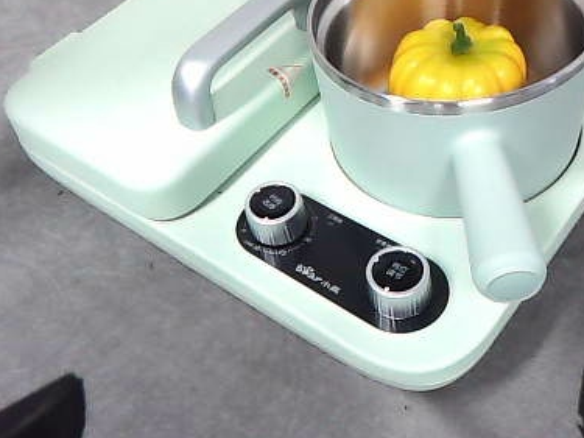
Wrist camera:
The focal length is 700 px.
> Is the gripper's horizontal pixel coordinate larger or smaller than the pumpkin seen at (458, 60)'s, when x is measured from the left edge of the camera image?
smaller
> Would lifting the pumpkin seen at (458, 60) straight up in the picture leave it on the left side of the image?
no
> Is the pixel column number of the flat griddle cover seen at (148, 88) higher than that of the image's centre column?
no
